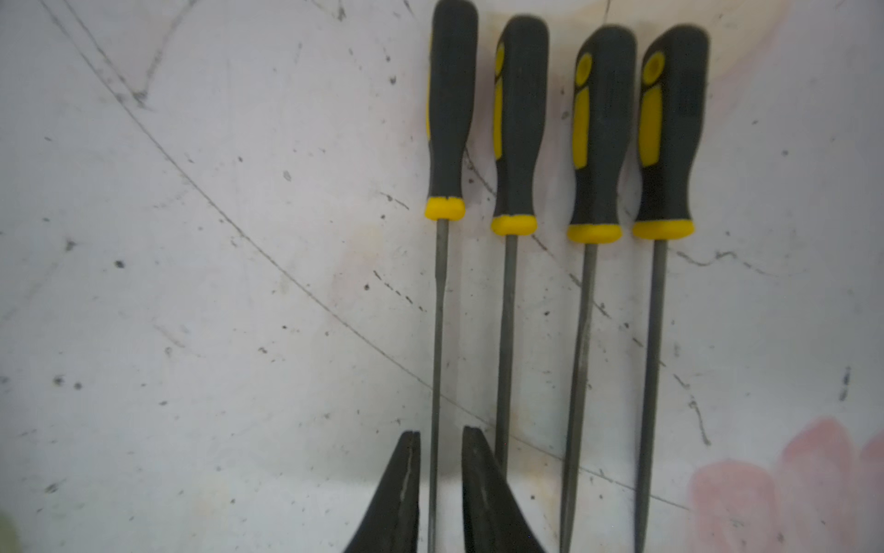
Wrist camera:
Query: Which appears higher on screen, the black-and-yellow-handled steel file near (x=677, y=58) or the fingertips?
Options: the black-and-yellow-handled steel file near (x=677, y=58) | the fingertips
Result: the black-and-yellow-handled steel file near (x=677, y=58)
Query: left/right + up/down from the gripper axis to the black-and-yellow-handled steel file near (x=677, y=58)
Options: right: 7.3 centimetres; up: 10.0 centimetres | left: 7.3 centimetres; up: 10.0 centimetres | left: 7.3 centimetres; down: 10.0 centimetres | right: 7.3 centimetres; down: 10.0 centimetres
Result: right: 7.3 centimetres; up: 10.0 centimetres
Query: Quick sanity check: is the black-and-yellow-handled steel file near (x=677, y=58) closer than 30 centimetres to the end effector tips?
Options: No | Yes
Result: Yes
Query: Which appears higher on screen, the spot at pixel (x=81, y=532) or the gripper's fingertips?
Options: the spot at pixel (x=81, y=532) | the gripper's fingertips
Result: the gripper's fingertips
